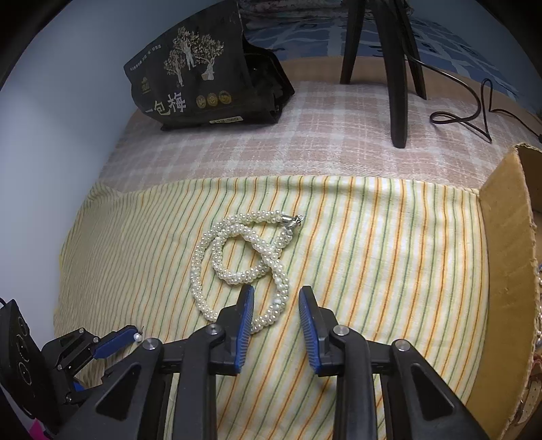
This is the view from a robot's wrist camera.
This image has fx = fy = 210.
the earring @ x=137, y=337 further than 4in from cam Yes
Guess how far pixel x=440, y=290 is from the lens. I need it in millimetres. 96mm
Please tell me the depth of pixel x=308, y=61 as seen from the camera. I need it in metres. 0.248m
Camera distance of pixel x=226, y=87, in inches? 6.5in
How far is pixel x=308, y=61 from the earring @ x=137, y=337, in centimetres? 43.7cm
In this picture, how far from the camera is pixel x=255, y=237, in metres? 0.145m
